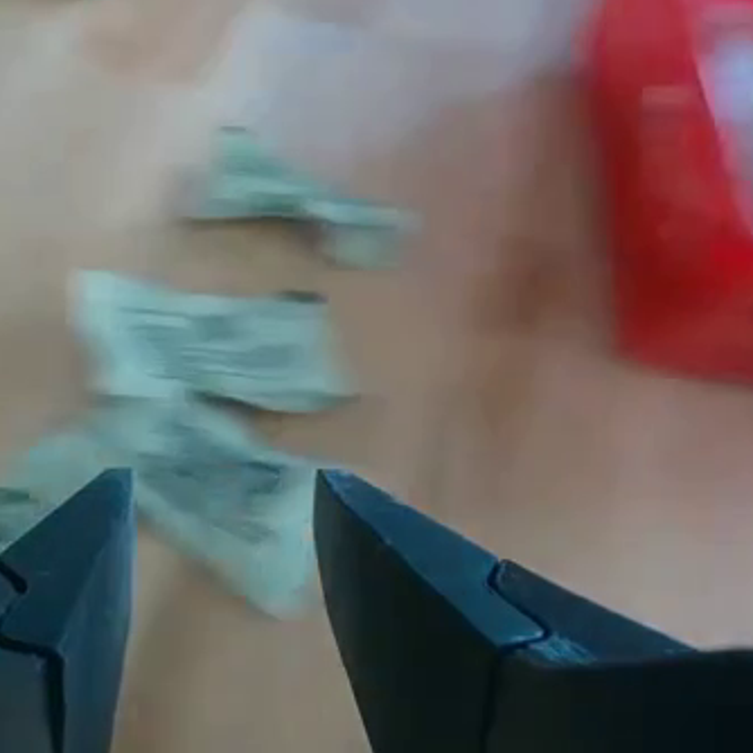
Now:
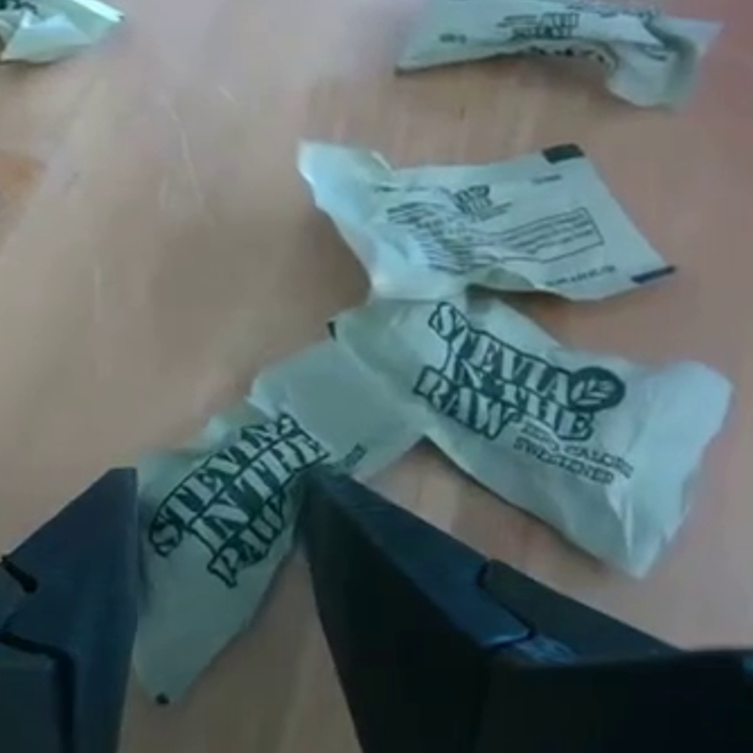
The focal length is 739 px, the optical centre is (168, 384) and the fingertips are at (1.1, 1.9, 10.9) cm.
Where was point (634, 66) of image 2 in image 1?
[349, 240]
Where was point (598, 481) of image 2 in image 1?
[254, 546]
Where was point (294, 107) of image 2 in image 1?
[100, 239]
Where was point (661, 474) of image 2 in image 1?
[296, 543]
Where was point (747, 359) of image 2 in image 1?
[395, 467]
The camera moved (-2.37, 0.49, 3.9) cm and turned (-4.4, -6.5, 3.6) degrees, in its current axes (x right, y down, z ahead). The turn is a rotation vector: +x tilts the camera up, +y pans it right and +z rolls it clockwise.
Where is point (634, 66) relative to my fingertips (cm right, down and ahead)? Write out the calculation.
Same point in image 1: (349, 240)
Lens distortion: small
With the camera's turn undone = (349, 240) rotated by (4.4, 6.5, -3.6) degrees = (433, 159)
Parallax in x = 433 − 634 = -201 px
Pixels from centre = 433 − 168 = 265 px
Depth = (focal length × move right − pixels from centre × move ahead) ÷ parallax = (739 × (-2.37) − 265 × 3.9) ÷ (-201) = (-1751.43 − 1033.5) ÷ (-201) = -2784.93 ÷ (-201) = 13.9 cm
Right of the camera = (x − centre x) × depth ÷ focal length = (634 − 168) × 13.9 ÷ 739 = 8.8 cm
Down from the camera = (y − centre y) × depth ÷ focal length = (66 − 384) × 13.9 ÷ 739 = -6.0 cm
Offset = (right, down, depth) − fingertips = (8.8, -6.0, 13.9) − (1.1, 1.9, 10.9) = (7.7, -7.9, 3.0) cm
Is that point where the fingertips would close? no
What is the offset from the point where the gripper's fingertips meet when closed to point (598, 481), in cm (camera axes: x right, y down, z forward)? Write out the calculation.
Same point in image 1: (254, 546)
Lens distortion: small
With the camera's turn undone = (254, 546) rotated by (4.4, 6.5, -3.6) degrees = (347, 482)
Parallax in x = 347 − 598 = -251 px
Pixels from centre = 347 − 168 = 179 px
Depth = (focal length × move right − pixels from centre × move ahead) ÷ parallax = (739 × (-2.37) − 179 × 3.9) ÷ (-251) = (-1751.43 − 698.1) ÷ (-251) = -2449.53 ÷ (-251) = 9.8 cm
Right of the camera = (x − centre x) × depth ÷ focal length = (598 − 168) × 9.8 ÷ 739 = 5.7 cm
Down from the camera = (y − centre y) × depth ÷ focal length = (481 − 384) × 9.8 ÷ 739 = 1.3 cm
Offset = (right, down, depth) − fingertips = (5.7, 1.3, 9.8) − (1.1, 1.9, 10.9) = (4.6, -0.6, -1.1) cm
Is that point where the fingertips would close? maybe
